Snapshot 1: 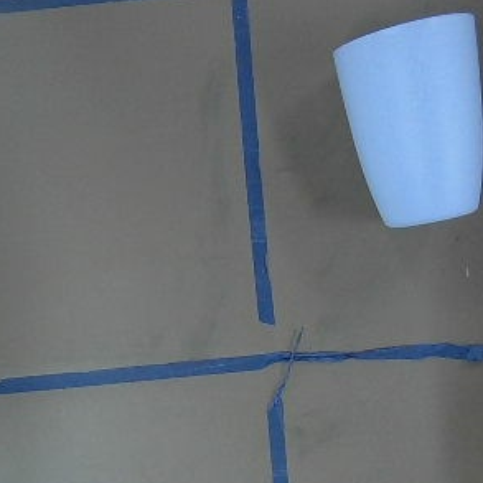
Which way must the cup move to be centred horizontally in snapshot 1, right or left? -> left
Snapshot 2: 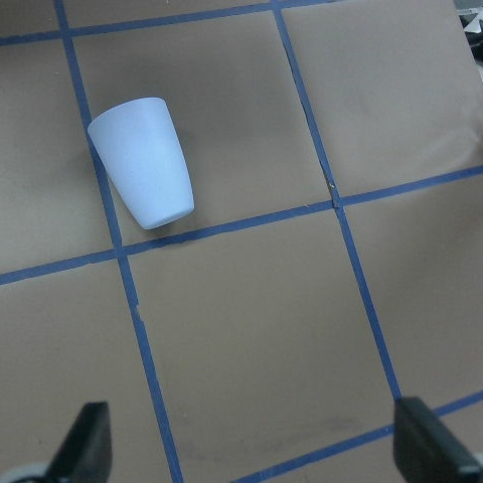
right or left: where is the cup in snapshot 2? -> left
